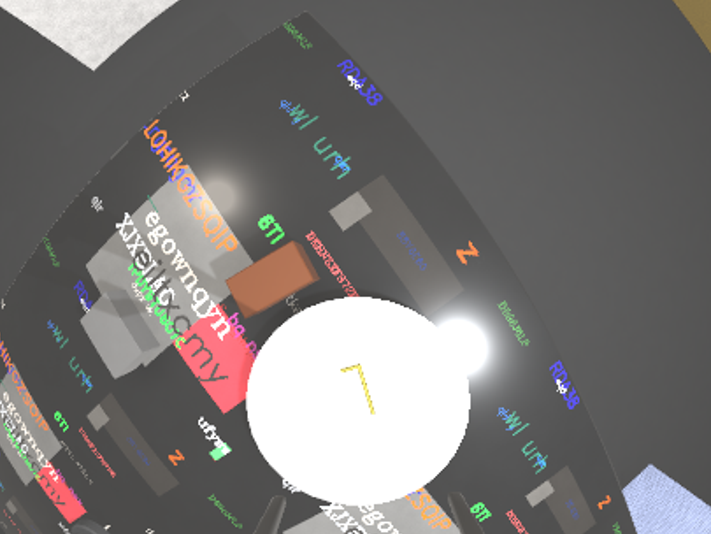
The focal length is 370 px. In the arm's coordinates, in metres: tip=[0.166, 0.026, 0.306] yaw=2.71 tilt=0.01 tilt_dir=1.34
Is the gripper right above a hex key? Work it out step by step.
Hex key: at (364, 383)
Spot straight below the gripper: (363, 370)
Offset right in the image ≈ 0.001 m
Offset up in the image ≈ -0.012 m
Image right, in the arm's axes = (cos(yaw), sin(yaw)) = (cos(2.71), sin(2.71)) = (-0.908, 0.418)
Image up, in the arm's axes = (-sin(yaw), cos(yaw)) = (-0.418, -0.908)
Move = offset right × image right + offset up × image up = 0.001 × (-0.908, 0.418) + (-0.012) × (-0.418, -0.908) = (0.004, 0.011) m
Goal = tip + move = (0.166, 0.026) + (0.004, 0.011) = (0.170, 0.037) m
Distance to move = √(0.004² + 0.011²) = 0.012 m
Lined up (within 0.02 m)? 0.012 < 0.02, so yes
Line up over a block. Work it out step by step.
Block: at (272, 278)
Spot straight below the gripper: (363, 370)
Offset right in the image ≈ -0.072 m
Offset up in the image ≈ 0.090 m
Image right, in the arm's axes = (cos(yaw), sin(yaw)) = (cos(2.71), sin(2.71)) = (-0.908, 0.418)
Image up, in the arm's axes = (-sin(yaw), cos(yaw)) = (-0.418, -0.908)
Move = offset right × image right + offset up × image up = -0.072 × (-0.908, 0.418) + 0.090 × (-0.418, -0.908) = (0.028, -0.112) m
Goal = tip + move = (0.166, 0.026) + (0.028, -0.112) = (0.194, -0.086) m
Distance to move = √(0.028² + (-0.112)²) = 0.115 m
Lined up before moving (within 0.02 m)? 0.115 ≥ 0.02, so no
